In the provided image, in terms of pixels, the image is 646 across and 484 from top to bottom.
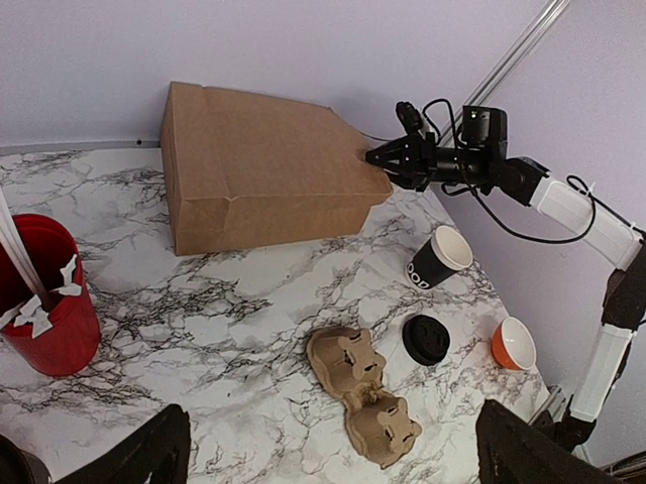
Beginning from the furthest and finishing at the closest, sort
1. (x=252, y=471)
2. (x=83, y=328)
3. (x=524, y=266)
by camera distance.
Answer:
(x=524, y=266) > (x=252, y=471) > (x=83, y=328)

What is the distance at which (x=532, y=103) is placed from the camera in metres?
0.686

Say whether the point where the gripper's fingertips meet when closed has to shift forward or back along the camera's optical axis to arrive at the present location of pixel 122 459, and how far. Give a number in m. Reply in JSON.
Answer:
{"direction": "back", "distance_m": 0.034}

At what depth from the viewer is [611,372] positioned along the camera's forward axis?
0.375 m

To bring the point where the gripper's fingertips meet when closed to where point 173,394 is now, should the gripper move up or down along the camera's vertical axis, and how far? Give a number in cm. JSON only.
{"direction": "down", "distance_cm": 11.2}

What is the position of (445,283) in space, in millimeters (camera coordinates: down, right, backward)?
(72, 239, -672)

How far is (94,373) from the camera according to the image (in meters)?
0.300

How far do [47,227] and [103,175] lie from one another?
0.841ft

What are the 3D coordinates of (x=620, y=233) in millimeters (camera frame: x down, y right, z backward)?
(-20, 393, -344)

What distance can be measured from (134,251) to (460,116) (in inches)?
32.98

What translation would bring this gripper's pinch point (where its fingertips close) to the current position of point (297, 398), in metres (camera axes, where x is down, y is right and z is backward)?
(0.136, -0.041, -0.308)

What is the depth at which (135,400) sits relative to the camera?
30.8cm

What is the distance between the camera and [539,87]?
2.174ft

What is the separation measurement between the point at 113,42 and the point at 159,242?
1.021 feet

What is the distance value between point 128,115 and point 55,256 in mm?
336

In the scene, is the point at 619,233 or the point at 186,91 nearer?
the point at 619,233

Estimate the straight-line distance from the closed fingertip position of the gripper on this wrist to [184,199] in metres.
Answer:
0.315

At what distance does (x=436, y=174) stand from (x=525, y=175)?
0.134 metres

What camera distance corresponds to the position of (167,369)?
0.347 m

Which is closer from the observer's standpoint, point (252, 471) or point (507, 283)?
point (252, 471)

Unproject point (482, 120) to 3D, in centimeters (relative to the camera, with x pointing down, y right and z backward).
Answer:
(-19.1, 22.9, -45.0)

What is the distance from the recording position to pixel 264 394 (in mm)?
385

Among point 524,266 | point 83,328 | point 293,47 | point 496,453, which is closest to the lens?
point 496,453

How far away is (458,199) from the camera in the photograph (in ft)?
2.946

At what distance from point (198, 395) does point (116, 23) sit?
51.1cm

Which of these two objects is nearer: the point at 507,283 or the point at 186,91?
the point at 186,91

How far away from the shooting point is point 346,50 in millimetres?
559
